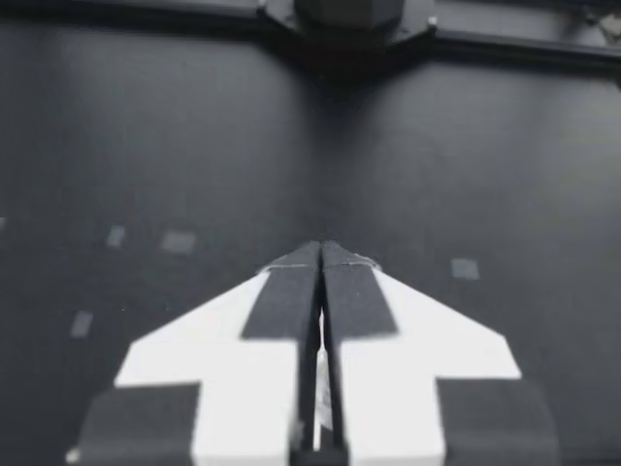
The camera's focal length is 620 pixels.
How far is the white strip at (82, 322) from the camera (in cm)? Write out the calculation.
Physical size ~ 1.9 cm
Opposite edges: (77, 338), (86, 311)
Size in pixels = sqrt((86 - 77)**2 + (338 - 311)**2) = 28 px
Depth = focal length * physical size / size in pixels = 620 * 1.9 / 28 = 42.1 cm
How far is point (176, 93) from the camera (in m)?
0.588
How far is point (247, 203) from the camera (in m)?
0.492
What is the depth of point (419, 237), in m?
0.480
